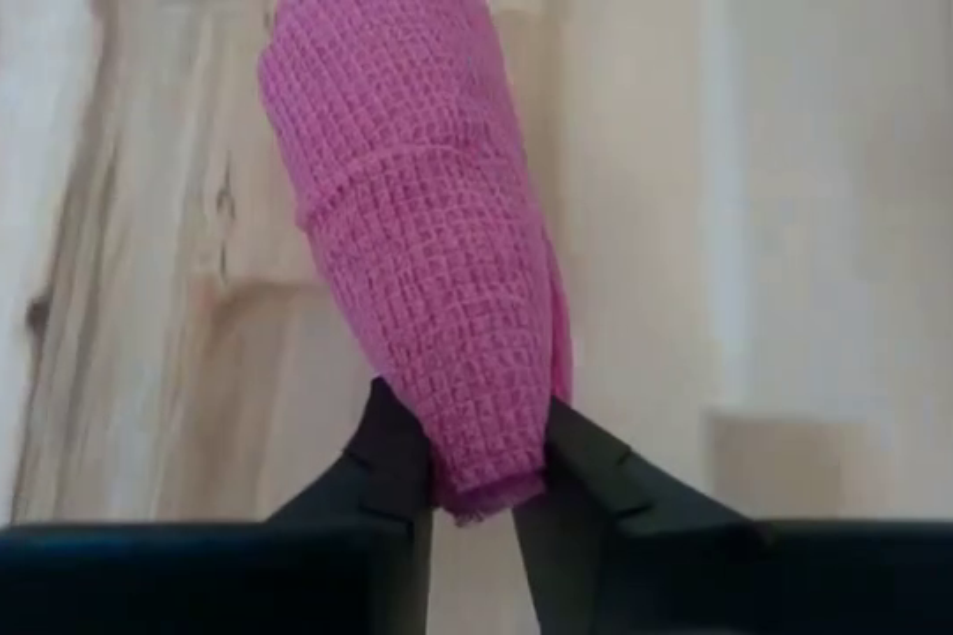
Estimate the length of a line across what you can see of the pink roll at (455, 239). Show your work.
True span ≈ 4.1 cm
Edges: (323, 274), (541, 217)
Apparent span = √((541 − 323)² + (274 − 217)²) = 225 px
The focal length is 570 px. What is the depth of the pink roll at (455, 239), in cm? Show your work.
Depth = focal length × true span / apparent span = 570 × 4.1 / 225 = 10.4 cm
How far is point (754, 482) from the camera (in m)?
0.14
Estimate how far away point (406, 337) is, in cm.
8.9
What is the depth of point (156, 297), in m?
0.14
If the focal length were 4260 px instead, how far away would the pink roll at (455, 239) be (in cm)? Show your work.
Depth = focal length × true span / apparent span = 4260 × 4.1 / 225 = 77.6 cm
